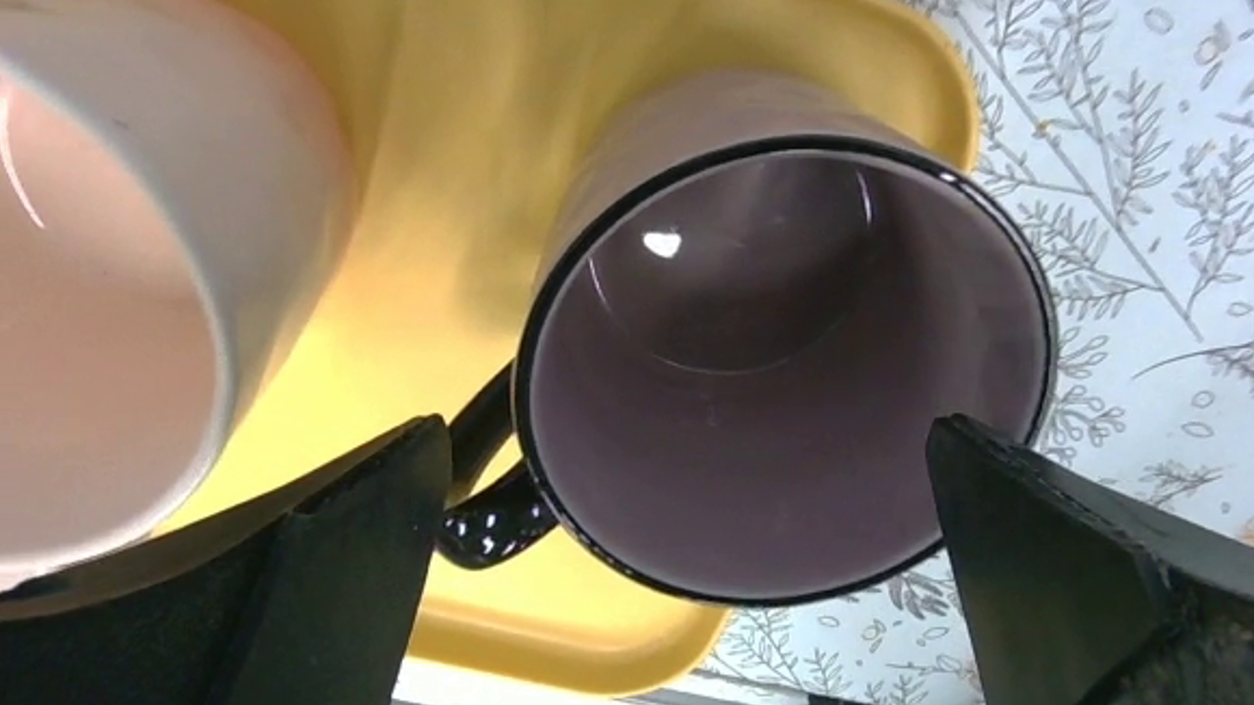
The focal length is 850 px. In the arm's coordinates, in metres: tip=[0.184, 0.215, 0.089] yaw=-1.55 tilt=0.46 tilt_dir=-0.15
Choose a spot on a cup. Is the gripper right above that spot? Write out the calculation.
Cup: pixel (174, 182)
Where the gripper would land: (668, 290)
Error right in the picture: about -0.074 m
Error up in the picture: about 0.050 m
Picture right, in the arm's axes = (cos(yaw), sin(yaw)) = (cos(-1.55), sin(-1.55)) = (0.021, -1.000)
Picture up, in the arm's axes = (-sin(yaw), cos(yaw)) = (1.000, 0.021)
Move = error right * picture right + error up * picture up = -0.074 * (0.021, -1.000) + 0.050 * (1.000, 0.021) = (0.048, 0.075) m
New position = tip + move = (0.184, 0.215) + (0.048, 0.075) = (0.232, 0.290) m
Distance to move = sqrt(0.048^2 + 0.075^2) = 0.089 m
Lined up (within 0.02 m)? 0.089 >= 0.02, so no
